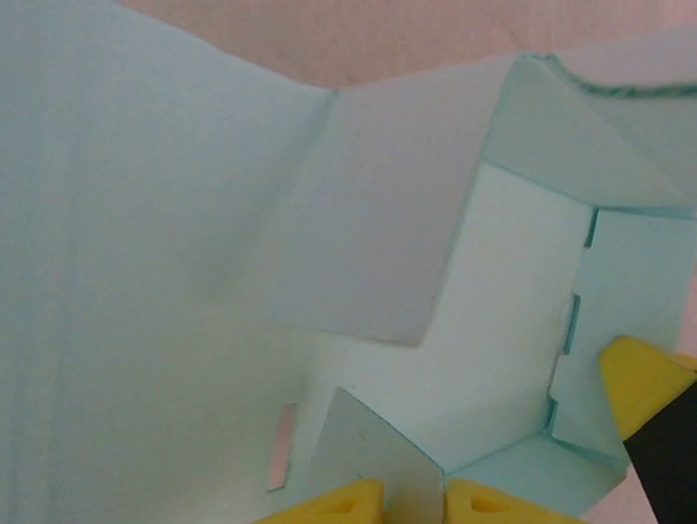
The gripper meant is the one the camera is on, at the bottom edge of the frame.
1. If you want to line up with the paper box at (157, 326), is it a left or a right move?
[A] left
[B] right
A
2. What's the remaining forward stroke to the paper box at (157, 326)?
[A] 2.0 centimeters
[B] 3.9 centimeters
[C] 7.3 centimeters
B
